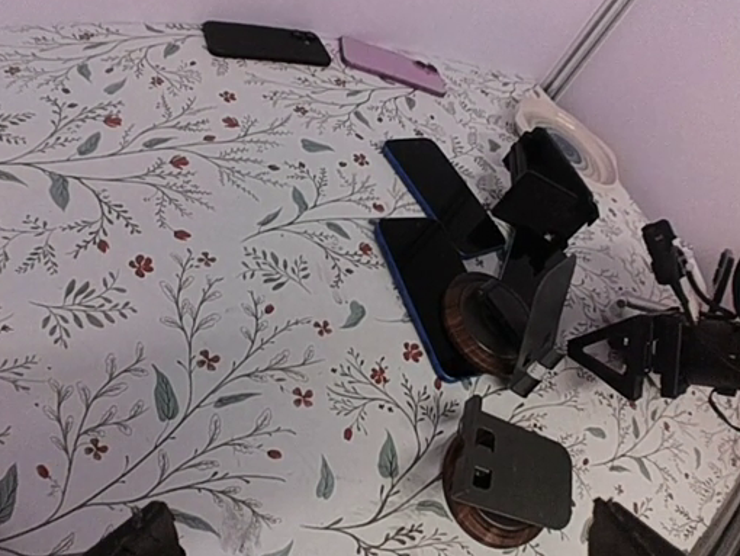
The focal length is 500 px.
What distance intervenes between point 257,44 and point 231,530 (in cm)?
47.6

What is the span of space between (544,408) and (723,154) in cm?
54.3

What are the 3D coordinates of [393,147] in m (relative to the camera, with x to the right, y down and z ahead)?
(0.023, -0.129, 0.477)

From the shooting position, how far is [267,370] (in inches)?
11.77

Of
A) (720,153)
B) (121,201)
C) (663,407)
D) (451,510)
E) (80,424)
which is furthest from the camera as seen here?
(720,153)

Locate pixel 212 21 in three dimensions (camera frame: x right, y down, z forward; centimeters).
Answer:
(-18.1, -29.3, 49.4)

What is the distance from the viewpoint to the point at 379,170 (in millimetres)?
463

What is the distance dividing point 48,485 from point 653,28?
942mm

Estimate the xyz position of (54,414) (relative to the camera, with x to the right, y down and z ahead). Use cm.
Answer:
(-17.3, 7.4, 22.6)

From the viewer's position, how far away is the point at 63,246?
0.283 m

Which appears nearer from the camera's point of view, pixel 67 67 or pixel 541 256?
pixel 67 67

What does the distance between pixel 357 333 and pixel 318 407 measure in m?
0.066

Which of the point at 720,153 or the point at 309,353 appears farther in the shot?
the point at 720,153

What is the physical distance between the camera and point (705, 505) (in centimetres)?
38.7

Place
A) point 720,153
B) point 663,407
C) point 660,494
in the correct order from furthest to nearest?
point 720,153 > point 663,407 > point 660,494

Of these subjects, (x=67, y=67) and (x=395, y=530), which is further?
(x=67, y=67)

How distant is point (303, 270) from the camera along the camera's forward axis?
0.355 metres

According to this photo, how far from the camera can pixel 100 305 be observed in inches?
10.77

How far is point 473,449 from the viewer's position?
0.962 ft

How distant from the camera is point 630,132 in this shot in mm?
734

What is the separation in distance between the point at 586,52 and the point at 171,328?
82.1 cm

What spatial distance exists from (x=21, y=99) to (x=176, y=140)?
15.0 centimetres

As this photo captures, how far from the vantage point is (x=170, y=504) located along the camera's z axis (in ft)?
0.748
